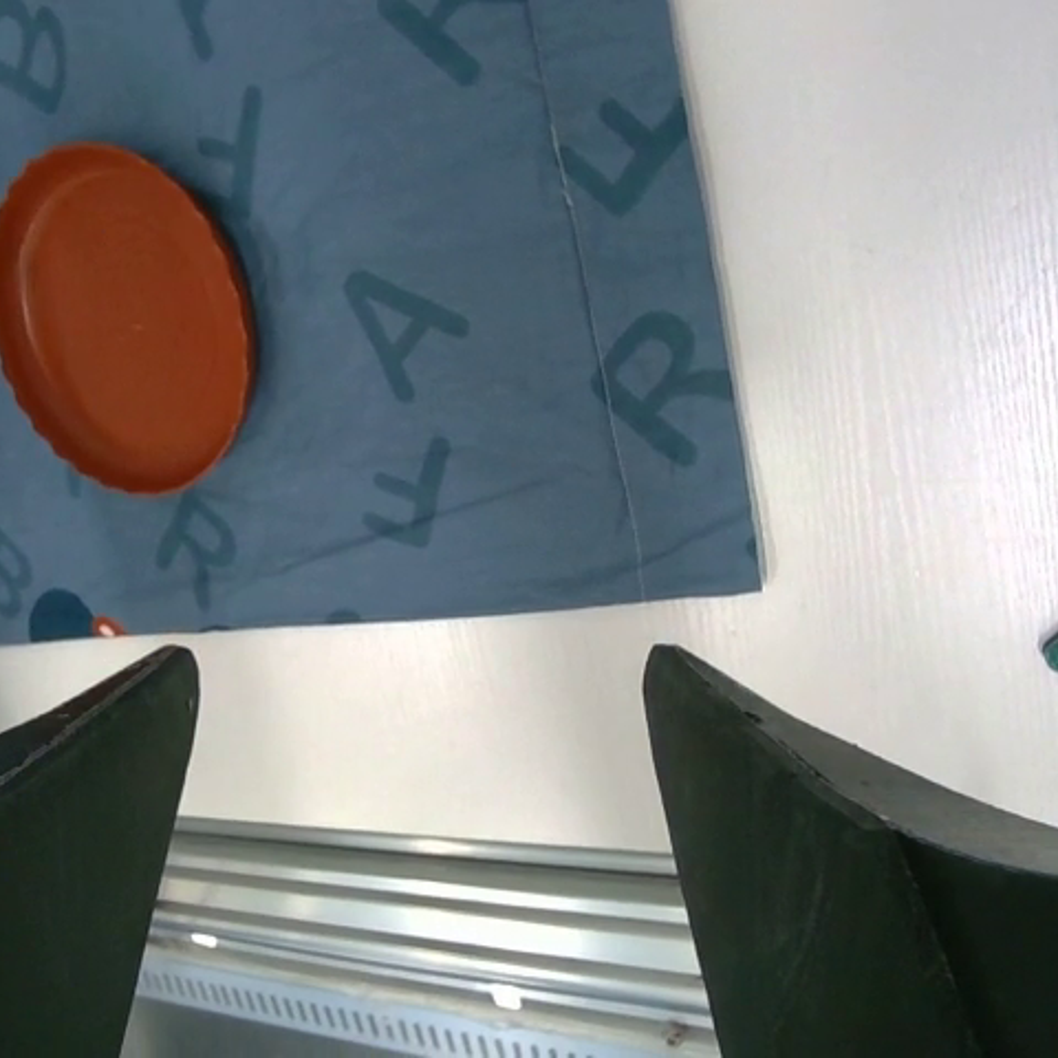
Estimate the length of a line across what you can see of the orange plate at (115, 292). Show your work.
Actual size ≈ 17.5 cm
Opposite edges: (55, 151), (184, 486)
Size in pixels = sqrt((184 - 55)^2 + (486 - 151)^2) = 359 px
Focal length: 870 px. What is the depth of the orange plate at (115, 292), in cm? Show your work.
Distance from the camera = focal length * actual size / size in pixels = 870 * 17.5 / 359 = 42.4 cm
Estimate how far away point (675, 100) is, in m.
0.315
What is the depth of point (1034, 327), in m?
0.293
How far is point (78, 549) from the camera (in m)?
0.522
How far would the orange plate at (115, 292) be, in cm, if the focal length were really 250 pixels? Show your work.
Distance from the camera = focal length * actual size / size in pixels = 250 * 17.5 / 359 = 12.2 cm
